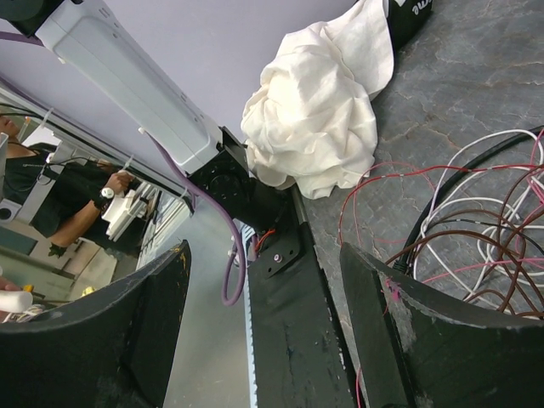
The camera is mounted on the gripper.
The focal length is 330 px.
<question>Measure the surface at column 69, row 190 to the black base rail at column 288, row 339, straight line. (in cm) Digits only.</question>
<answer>122.5</answer>
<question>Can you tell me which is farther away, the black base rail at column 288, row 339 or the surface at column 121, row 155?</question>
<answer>surface at column 121, row 155</answer>
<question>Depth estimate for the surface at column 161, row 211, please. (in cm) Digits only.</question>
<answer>101.3</answer>
